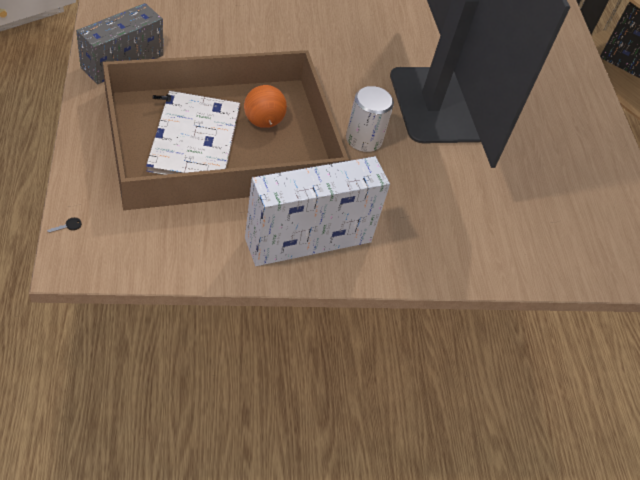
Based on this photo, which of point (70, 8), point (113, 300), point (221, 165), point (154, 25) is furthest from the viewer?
point (70, 8)

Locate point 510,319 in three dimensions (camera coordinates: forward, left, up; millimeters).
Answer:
(2338, -553, -231)

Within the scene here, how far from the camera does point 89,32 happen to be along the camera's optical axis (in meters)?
1.522

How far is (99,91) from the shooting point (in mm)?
1564

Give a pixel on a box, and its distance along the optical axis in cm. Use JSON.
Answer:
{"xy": [120, 40], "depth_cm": 153.7}

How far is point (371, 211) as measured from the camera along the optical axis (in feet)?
4.447

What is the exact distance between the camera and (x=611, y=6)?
339.4cm

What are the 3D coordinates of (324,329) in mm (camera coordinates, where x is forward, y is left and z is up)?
(2226, -12, -247)

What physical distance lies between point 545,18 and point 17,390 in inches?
59.46

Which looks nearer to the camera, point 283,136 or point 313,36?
point 283,136

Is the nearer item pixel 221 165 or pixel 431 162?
pixel 221 165

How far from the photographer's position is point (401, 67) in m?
1.724

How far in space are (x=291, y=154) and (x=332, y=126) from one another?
0.100 meters

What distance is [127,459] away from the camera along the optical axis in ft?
6.318

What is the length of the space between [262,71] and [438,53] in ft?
1.152

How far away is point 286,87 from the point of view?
1644 mm

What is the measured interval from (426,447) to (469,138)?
85.4 centimetres

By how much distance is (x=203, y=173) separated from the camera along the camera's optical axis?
1.377 meters

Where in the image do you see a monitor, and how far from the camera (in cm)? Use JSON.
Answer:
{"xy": [484, 68], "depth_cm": 143.8}
